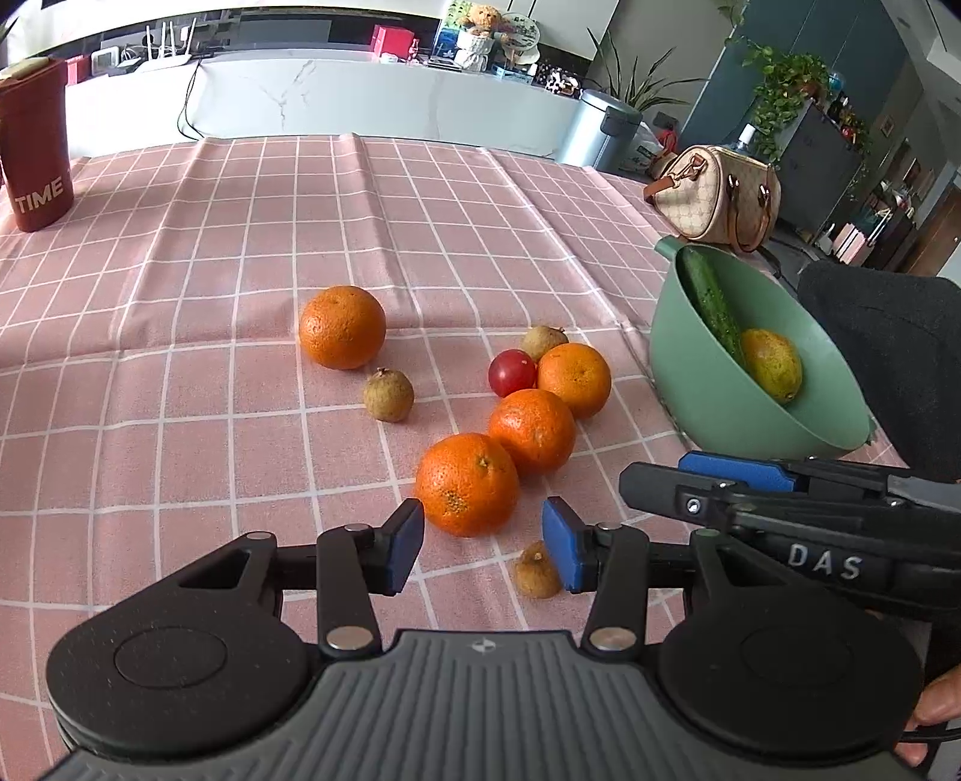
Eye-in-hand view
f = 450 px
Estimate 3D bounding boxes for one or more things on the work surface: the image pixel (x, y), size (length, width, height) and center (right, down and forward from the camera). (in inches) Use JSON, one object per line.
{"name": "orange fruit", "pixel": [467, 485], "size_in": [1.6, 1.4, 1.5], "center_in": [-0.3, 1.7, 7.4]}
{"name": "small brown fruit", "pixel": [388, 395], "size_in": [0.9, 0.8, 0.9], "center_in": [-1.8, 0.2, 8.5]}
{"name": "orange fruit", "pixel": [342, 327], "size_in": [1.7, 1.3, 1.4], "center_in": [-2.8, -1.1, 8.9]}

